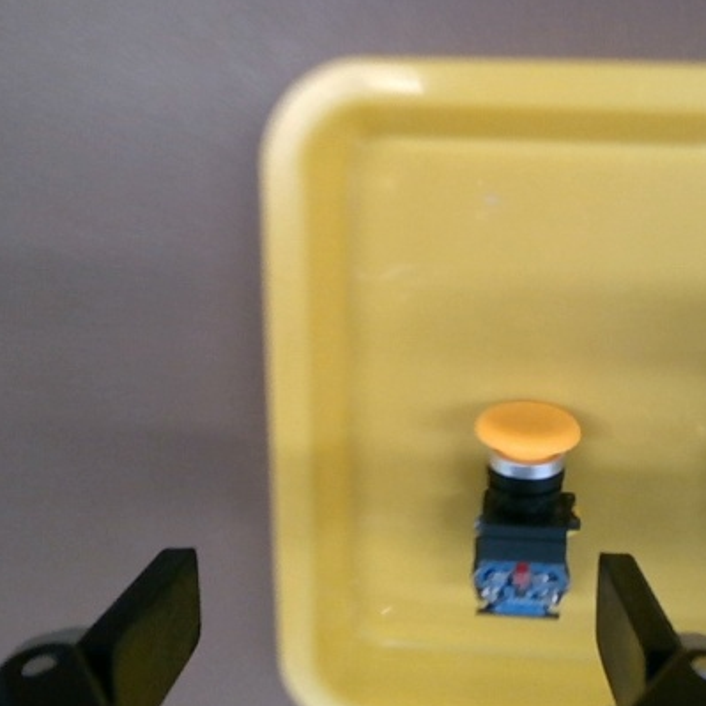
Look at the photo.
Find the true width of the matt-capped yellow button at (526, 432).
3.8 centimeters
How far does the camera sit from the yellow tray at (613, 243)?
26.0 centimeters
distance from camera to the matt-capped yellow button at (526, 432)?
25.0 centimeters
